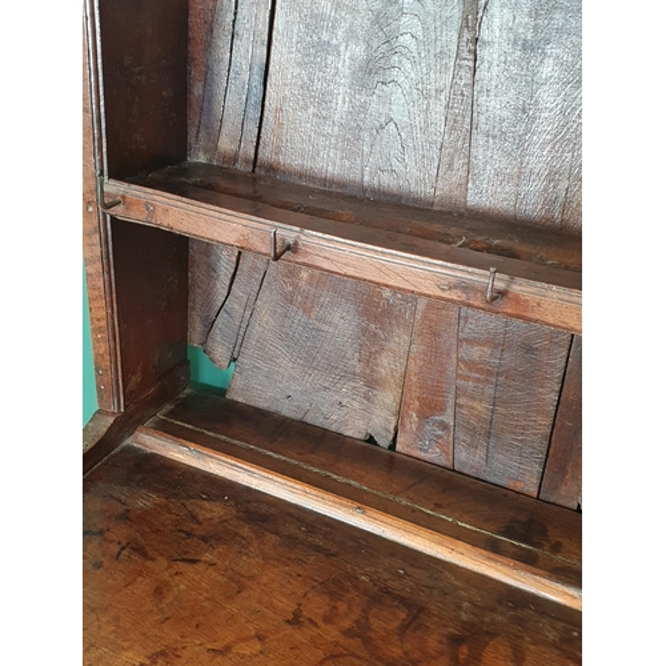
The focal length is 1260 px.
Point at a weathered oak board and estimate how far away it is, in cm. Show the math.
Location: (382, 482)
Endpoints: (167, 406), (578, 550)
Size in the image = √((578 - 167)² + (550 - 406)²) = 435 px
Real size ≈ 56.7 cm
Distance from the camera = focal length · real size / size in the image = 1260 · 56.7 / 435 = 164.2 cm
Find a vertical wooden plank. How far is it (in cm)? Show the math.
Location: (95, 240)
Endpoints: (87, 4), (107, 408)
Size in the image = √((107 - 87)² + (408 - 4)²) = 404 px
Real size ≈ 51.7 cm
Distance from the camera = focal length · real size / size in the image = 1260 · 51.7 / 404 = 161.2 cm
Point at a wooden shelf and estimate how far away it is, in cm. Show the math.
Location: (369, 239)
Endpoints: (105, 187), (581, 287)
Size in the image = √((581 - 105)² + (287 - 187)²) = 486 px
Real size ≈ 55.2 cm
Distance from the camera = focal length · real size / size in the image = 1260 · 55.2 / 486 = 143.1 cm
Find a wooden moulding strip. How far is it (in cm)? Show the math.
Location: (354, 253)
Endpoints: (107, 189), (578, 309)
Size in the image = √((578 - 107)² + (309 - 189)²) = 486 px
Real size ≈ 53.9 cm
Distance from the camera = focal length · real size / size in the image = 1260 · 53.9 / 486 = 139.7 cm
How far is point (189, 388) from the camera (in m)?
1.839
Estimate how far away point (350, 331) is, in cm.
166.4
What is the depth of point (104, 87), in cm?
147.5
